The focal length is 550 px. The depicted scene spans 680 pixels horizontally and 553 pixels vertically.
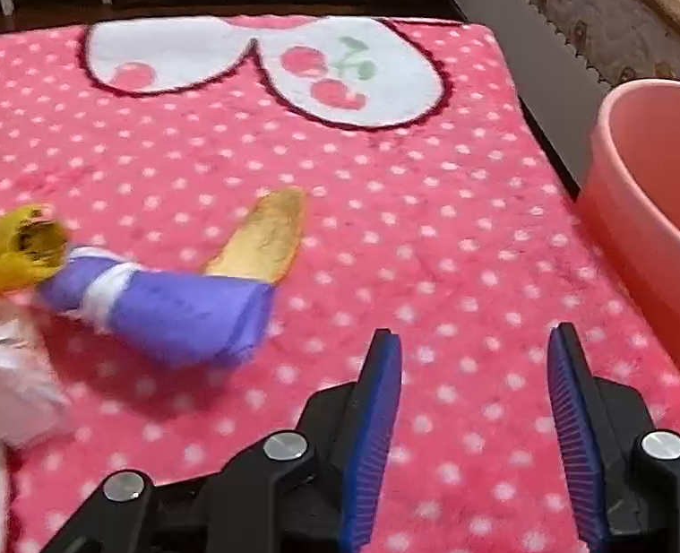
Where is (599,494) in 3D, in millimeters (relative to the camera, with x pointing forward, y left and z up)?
(70, -36, -33)

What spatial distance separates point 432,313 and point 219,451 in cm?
10.4

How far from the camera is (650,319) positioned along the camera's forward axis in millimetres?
241

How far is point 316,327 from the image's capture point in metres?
0.22

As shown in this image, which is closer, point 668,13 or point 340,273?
point 340,273

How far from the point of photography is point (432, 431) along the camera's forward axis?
0.19 meters

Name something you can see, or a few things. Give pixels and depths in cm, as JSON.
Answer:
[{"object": "peel", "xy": [262, 234], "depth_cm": 23.5}, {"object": "yellow wrapper", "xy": [2, 252], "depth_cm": 16.1}, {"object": "pink polka-dot table", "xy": [436, 185], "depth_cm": 27.8}, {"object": "purple wrapper", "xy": [159, 306], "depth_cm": 18.0}]

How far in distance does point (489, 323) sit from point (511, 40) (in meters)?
1.00

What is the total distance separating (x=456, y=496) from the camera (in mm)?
177

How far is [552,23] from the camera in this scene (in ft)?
2.85

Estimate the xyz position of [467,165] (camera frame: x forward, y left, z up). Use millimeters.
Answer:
(286, -68, 59)

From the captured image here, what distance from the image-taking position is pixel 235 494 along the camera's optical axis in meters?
0.08

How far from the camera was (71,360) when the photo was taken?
202mm

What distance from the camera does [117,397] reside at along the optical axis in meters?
0.20

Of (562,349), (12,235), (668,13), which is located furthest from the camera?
(668,13)

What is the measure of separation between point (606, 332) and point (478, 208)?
91 millimetres

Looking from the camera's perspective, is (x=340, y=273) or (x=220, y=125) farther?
(x=220, y=125)

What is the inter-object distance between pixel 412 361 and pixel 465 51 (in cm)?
23.6
